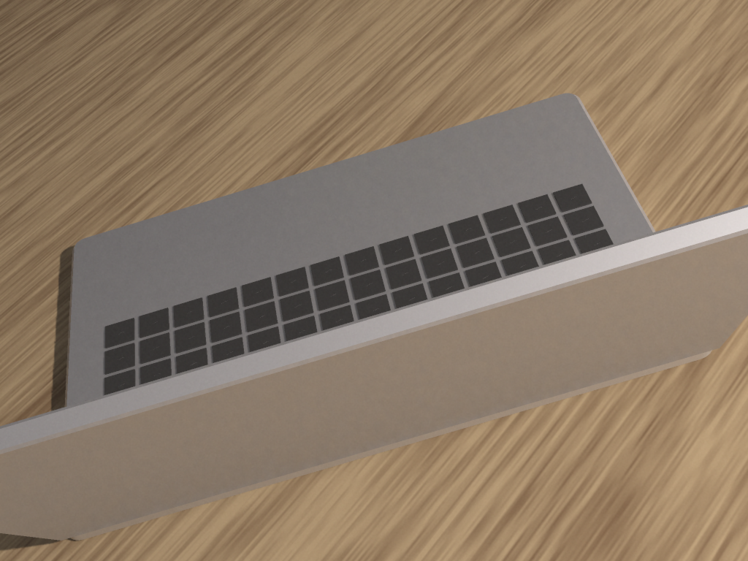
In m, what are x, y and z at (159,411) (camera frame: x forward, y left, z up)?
(0.323, 0.062, -0.038)

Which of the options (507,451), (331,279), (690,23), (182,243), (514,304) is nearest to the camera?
(514,304)

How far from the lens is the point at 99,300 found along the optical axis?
1.991ft

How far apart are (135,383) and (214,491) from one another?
93 mm

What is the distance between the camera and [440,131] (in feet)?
2.11

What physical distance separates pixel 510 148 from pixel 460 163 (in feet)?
0.09

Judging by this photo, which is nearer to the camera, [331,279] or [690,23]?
[331,279]

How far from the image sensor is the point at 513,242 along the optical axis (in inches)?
22.09

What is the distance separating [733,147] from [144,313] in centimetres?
32.7

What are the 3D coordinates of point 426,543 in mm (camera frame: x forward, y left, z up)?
(464, -22, -110)

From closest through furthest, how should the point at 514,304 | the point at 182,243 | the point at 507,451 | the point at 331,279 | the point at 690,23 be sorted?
the point at 514,304 < the point at 507,451 < the point at 331,279 < the point at 182,243 < the point at 690,23

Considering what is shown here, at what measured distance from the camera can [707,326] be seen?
16.99 inches

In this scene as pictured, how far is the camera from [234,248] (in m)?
0.61

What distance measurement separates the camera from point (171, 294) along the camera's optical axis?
1.956ft

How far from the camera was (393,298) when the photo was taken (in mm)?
554

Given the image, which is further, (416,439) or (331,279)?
(331,279)

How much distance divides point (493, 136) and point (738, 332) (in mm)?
190

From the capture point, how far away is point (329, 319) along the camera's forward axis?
55.3 centimetres

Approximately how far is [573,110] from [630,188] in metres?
0.08

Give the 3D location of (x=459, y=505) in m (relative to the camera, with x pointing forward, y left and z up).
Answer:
(0.473, -0.037, -0.096)

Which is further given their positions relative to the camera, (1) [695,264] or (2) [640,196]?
(2) [640,196]

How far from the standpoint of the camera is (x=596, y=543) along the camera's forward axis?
0.45 m

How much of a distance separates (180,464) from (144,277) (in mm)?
224
